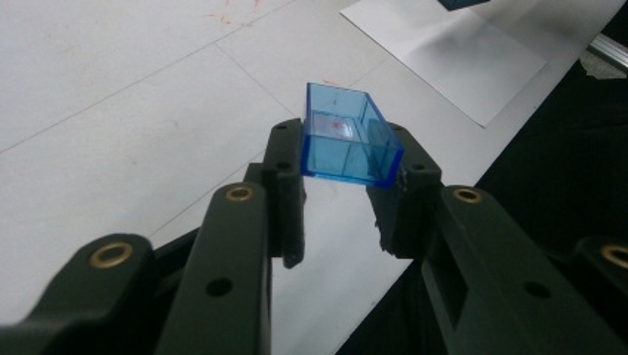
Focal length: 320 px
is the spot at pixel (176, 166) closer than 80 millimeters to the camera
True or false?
False.
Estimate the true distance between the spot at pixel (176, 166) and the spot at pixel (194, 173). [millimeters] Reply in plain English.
As the crow flies, the spot at pixel (176, 166) to the spot at pixel (194, 173) is 11 millimeters.
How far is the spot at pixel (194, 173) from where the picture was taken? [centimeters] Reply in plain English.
The range from the camera to the spot at pixel (194, 173) is 18.5 centimeters.
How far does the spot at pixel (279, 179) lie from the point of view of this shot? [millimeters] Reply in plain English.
Along the camera's viewing axis, the spot at pixel (279, 179) is 83 millimeters out.
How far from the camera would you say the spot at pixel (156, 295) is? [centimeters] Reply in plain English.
From the lens, the spot at pixel (156, 295) is about 6.5 centimeters away.
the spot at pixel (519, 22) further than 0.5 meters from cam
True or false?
False.
